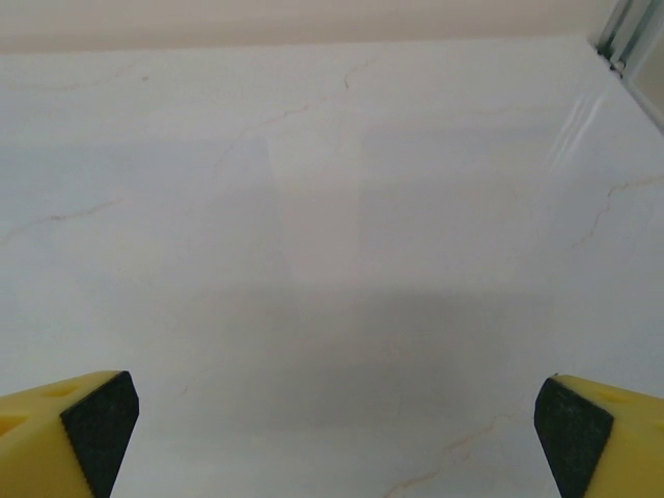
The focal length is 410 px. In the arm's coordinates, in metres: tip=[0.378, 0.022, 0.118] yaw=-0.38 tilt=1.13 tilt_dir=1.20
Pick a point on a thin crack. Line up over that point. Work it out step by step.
Thin crack: pixel (17, 230)
Spot straight below the gripper: (337, 474)
Gap right in the image ~ -0.213 m
Gap up in the image ~ 0.142 m
Image right, in the arm's axes = (cos(yaw), sin(yaw)) = (cos(-0.38), sin(-0.38)) = (0.929, -0.371)
Image up, in the arm's axes = (-sin(yaw), cos(yaw)) = (0.371, 0.929)
Move = gap right * image right + gap up * image up = -0.213 * (0.929, -0.371) + 0.142 * (0.371, 0.929) = (-0.145, 0.211) m
New position = tip + move = (0.378, 0.022) + (-0.145, 0.211) = (0.233, 0.233) m
Distance to move = sqrt((-0.145)**2 + 0.211**2) = 0.256 m
Lined up already (within 0.02 m)? 0.256 >= 0.02, so no
